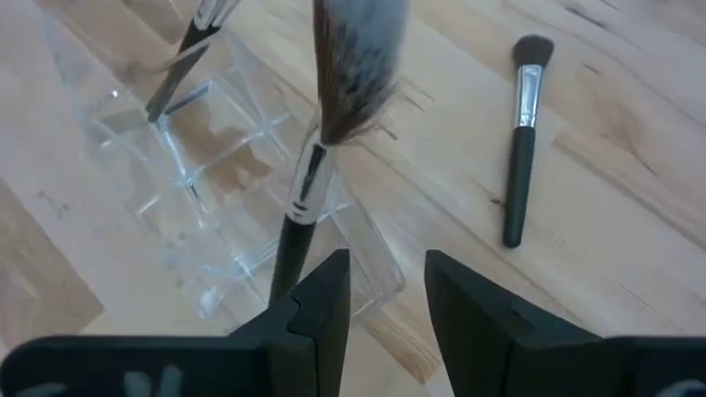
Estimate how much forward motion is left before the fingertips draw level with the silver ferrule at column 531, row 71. 14 cm from the fingertips.
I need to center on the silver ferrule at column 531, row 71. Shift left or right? That's right.
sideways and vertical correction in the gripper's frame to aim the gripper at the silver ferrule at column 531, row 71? The gripper should go 10 cm right and 5 cm up.
